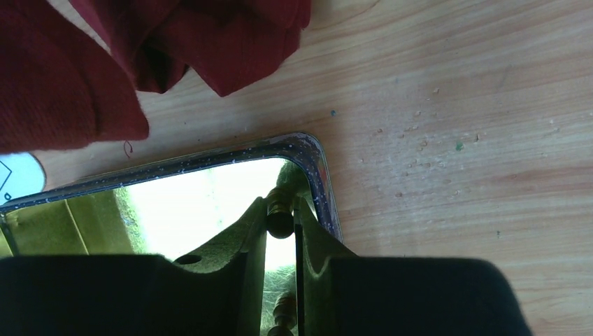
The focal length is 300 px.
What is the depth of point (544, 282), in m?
0.16
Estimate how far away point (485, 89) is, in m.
0.14
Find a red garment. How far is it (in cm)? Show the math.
Location: (68, 101)
Edge pixels: (74, 26), (74, 148)
Span in pixels = 148 - 26 = 122 px
True span ≈ 2.6 cm
Distance from the camera = focal length * true span / span in pixels = 300 * 2.6 / 122 = 6.4 cm
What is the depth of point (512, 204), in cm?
15.7
